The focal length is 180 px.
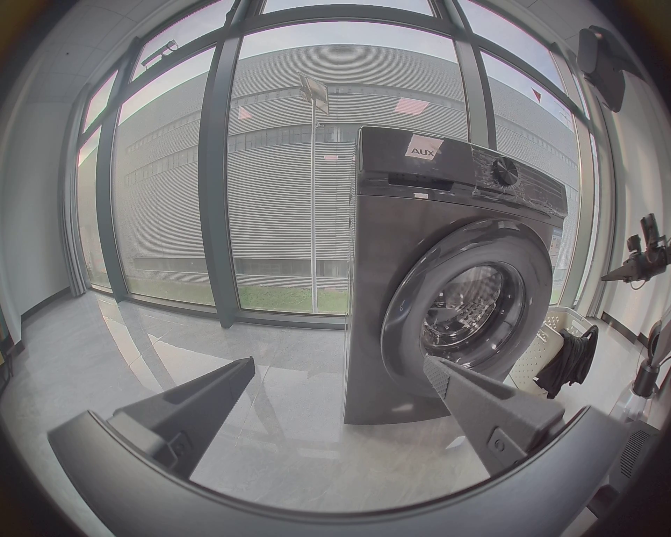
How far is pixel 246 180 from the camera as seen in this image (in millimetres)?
891

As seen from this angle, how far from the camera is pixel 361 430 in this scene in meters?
0.49

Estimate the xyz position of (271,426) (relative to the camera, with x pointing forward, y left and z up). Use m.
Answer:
(0.488, 0.221, -0.552)

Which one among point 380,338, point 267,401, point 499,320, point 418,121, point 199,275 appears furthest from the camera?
point 199,275

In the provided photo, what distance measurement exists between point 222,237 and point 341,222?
0.68m

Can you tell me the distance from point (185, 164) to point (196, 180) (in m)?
0.15

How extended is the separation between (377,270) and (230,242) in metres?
0.99

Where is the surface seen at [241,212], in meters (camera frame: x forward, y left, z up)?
(0.947, 0.534, 0.319)

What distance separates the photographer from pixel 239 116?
77.1cm

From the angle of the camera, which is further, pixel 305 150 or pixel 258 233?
pixel 258 233

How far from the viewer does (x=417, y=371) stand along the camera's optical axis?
1.220 feet

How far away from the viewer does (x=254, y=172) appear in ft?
2.88

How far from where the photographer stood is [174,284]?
1.11m

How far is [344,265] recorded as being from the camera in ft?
3.34

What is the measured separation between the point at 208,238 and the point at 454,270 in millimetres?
1060

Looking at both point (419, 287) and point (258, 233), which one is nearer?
point (419, 287)

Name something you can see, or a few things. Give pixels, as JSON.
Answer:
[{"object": "machine", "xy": [455, 280]}]

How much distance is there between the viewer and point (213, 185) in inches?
31.52
